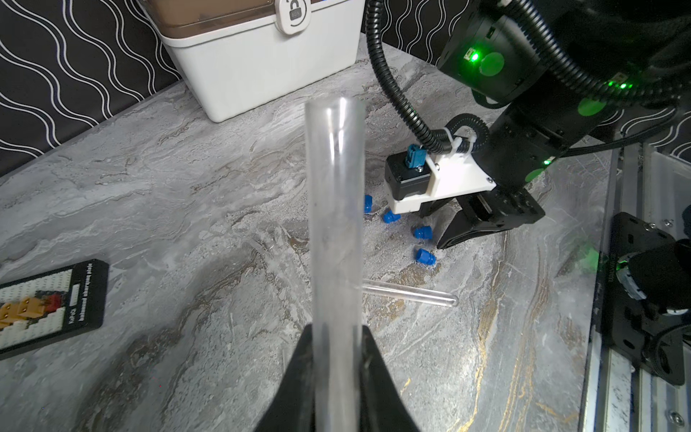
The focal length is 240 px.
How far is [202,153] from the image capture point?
0.374 m

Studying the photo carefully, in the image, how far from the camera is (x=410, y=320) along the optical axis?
27.2 cm

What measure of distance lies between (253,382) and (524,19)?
0.345 metres

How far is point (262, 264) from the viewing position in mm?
293

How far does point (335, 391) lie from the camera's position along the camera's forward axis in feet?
0.208

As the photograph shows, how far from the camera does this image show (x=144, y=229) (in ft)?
1.005

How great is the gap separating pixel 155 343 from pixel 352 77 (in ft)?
1.626

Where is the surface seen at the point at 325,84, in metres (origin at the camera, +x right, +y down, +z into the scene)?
(-0.031, -0.220, 0.476)

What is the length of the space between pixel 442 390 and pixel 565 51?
288 millimetres

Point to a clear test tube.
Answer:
(335, 209)

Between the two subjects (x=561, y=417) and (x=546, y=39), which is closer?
(x=546, y=39)

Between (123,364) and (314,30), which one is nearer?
(123,364)

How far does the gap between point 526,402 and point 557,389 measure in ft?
0.124

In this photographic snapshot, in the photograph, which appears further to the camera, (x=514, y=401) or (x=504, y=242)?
(x=504, y=242)

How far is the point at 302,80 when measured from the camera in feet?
1.462

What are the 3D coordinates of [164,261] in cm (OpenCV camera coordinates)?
(-21.0, 6.5, 28.8)

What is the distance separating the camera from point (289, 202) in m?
0.339

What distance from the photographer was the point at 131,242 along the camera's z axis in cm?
29.7
